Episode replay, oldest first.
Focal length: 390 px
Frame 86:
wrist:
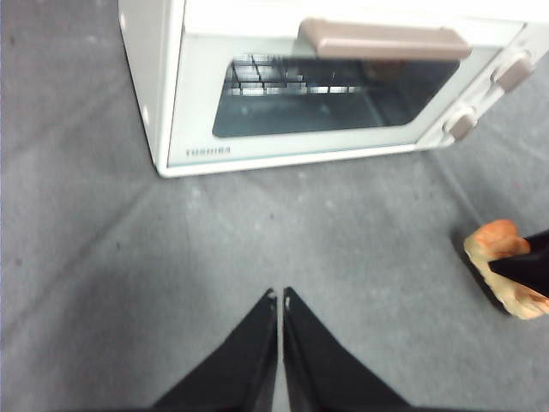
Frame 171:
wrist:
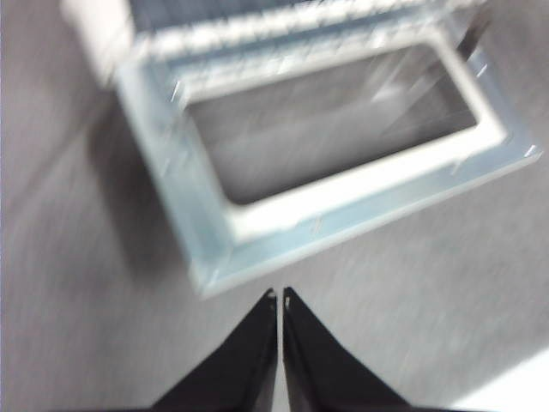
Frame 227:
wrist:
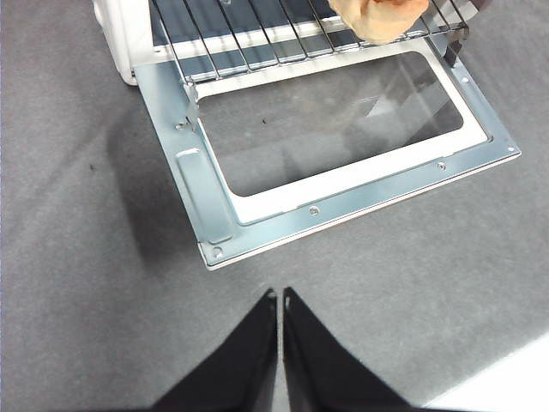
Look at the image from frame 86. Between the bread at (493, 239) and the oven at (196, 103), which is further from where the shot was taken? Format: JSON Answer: {"answer": "bread"}
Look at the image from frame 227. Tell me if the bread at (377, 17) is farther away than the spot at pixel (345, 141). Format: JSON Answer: {"answer": false}
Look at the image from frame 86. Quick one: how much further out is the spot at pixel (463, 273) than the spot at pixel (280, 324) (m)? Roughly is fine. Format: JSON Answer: {"answer_m": 0.17}
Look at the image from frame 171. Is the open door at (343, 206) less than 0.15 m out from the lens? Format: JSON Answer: {"answer": false}
